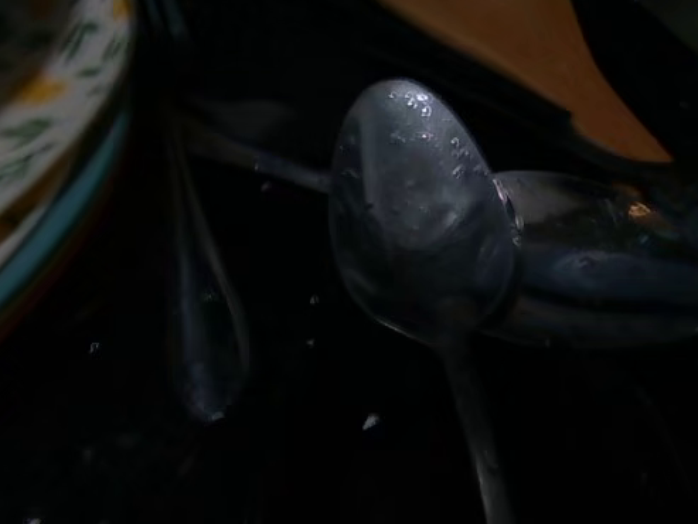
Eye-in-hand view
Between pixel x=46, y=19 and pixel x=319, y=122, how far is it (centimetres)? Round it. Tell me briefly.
Approximately 9 cm.

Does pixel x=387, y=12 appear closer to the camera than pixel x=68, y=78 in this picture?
no

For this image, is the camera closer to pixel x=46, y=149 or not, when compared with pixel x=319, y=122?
yes

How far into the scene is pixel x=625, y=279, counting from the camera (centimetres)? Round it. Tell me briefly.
Looks like 10 cm.

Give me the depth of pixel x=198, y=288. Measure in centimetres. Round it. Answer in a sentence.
The camera is 14 cm from pixel x=198, y=288.

